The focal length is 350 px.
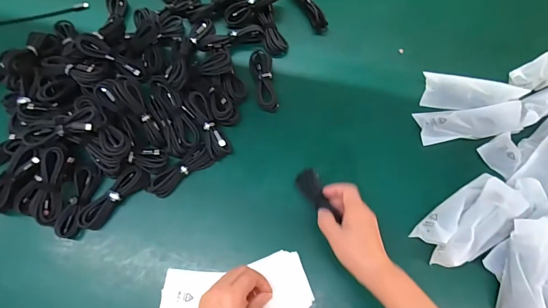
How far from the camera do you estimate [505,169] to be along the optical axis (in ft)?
1.759

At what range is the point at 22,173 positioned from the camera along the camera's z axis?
50.1cm

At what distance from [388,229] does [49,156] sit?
19.60 inches

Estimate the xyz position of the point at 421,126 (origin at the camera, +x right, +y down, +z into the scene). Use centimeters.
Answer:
(23.6, -4.4, 55.9)

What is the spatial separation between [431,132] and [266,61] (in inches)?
11.41

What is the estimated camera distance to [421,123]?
560mm

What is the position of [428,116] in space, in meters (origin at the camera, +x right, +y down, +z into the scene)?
(0.249, -0.060, 0.561)

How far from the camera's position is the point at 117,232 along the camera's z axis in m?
0.517

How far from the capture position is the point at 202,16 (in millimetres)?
622

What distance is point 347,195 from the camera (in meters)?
0.465

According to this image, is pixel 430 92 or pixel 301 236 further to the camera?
pixel 430 92

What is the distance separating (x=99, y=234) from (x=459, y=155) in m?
0.560

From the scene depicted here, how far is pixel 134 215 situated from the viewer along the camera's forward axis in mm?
521

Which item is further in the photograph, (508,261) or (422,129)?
(422,129)

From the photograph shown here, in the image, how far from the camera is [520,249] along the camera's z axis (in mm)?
462

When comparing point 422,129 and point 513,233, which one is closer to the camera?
point 513,233

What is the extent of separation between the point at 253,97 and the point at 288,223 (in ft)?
0.701

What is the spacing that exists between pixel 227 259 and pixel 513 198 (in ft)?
1.361

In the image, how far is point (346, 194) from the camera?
1.528 ft

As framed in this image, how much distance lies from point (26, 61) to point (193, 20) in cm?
28.1

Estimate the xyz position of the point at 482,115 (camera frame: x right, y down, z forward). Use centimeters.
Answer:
(32.9, -6.0, 55.1)
